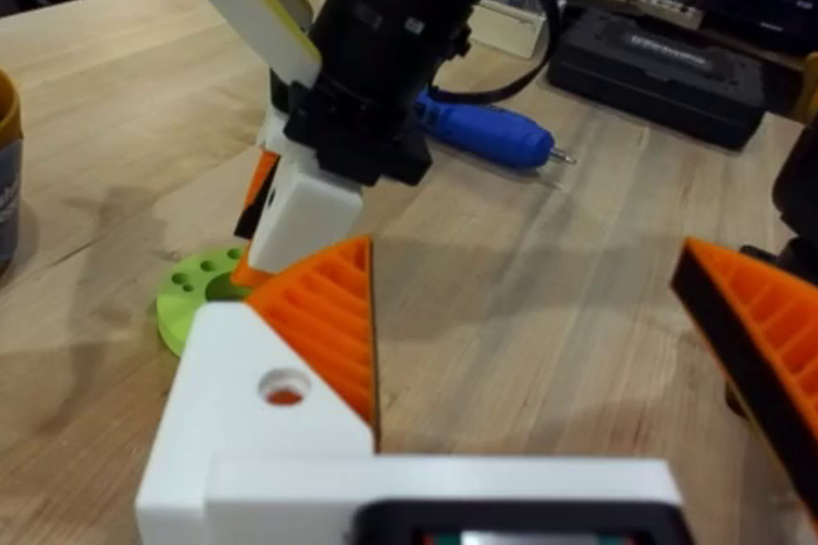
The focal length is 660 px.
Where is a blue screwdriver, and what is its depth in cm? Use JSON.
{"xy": [487, 132], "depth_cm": 60.0}
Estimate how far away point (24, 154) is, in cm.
48.9
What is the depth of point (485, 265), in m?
0.485
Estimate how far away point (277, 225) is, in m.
0.293
